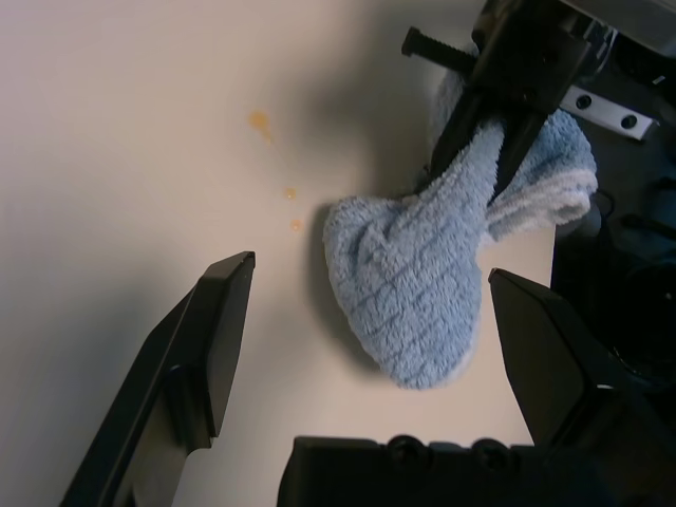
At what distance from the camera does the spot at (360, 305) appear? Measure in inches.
8.6 in
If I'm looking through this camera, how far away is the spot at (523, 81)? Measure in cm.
19.4 cm
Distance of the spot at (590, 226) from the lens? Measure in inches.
24.0 in
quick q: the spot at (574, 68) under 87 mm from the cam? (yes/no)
no
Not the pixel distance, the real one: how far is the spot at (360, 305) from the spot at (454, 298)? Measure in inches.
1.9 in
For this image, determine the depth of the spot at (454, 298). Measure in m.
0.205 m
